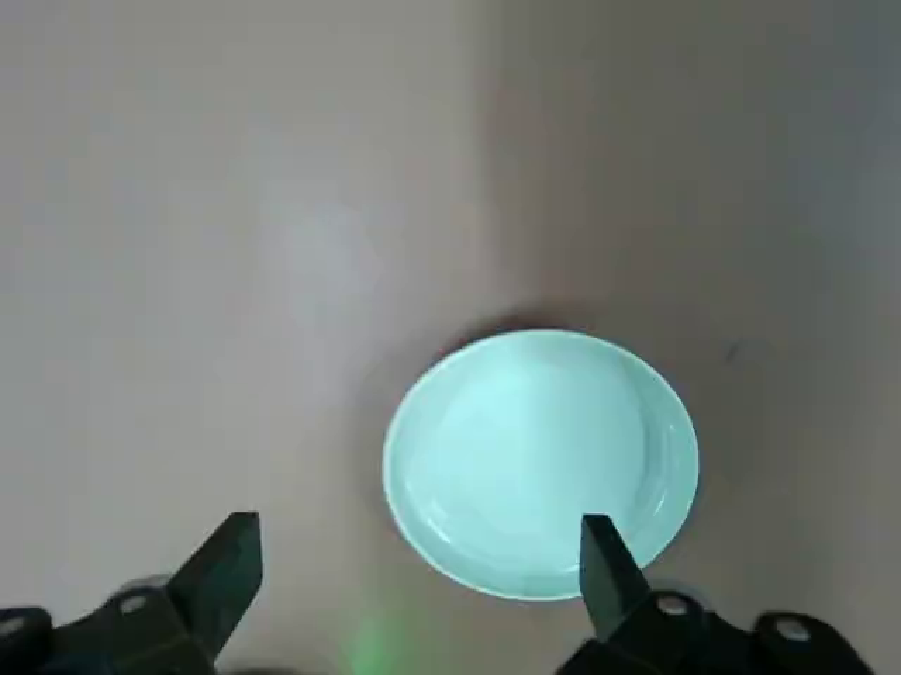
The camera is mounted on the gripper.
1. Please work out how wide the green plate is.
191 mm
